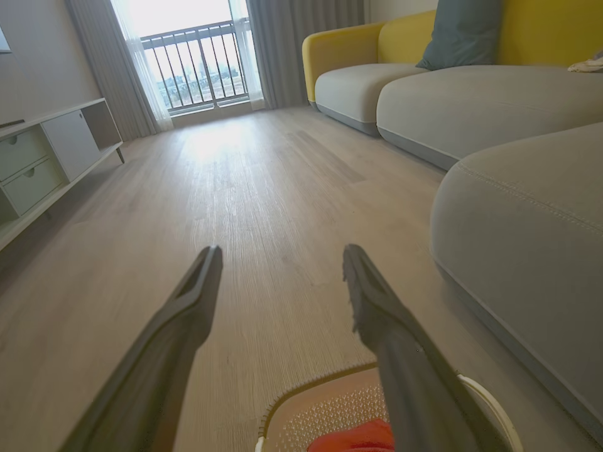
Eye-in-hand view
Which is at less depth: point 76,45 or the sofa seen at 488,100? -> the sofa seen at 488,100
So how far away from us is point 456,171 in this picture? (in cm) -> 60.1 cm
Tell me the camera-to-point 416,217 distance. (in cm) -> 108.1 cm
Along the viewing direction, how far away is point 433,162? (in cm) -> 135.0 cm
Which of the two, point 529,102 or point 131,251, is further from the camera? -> point 131,251
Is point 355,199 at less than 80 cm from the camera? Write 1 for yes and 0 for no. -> 0
